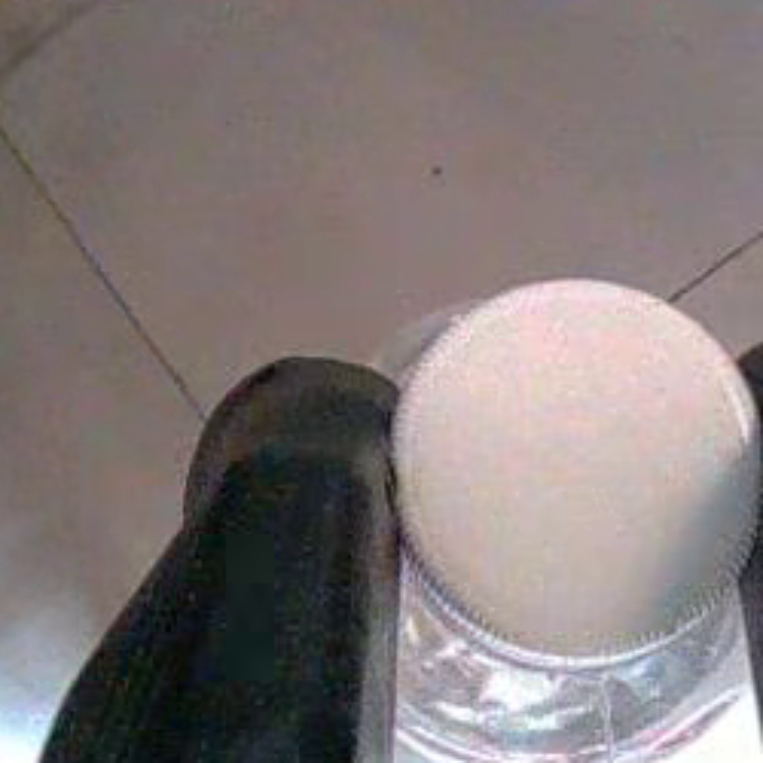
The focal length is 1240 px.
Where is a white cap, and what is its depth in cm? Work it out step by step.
Location: (575, 428)
Opposite edges: (576, 282), (576, 660)
Size in pixels = 660 − 282 = 378 px
Physical size ≈ 2.7 cm
Distance = focal length × physical size ÷ size in pixels = 1240 × 2.7 ÷ 378 = 8.9 cm
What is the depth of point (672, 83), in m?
0.624
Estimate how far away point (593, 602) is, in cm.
8.7
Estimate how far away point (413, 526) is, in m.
0.088
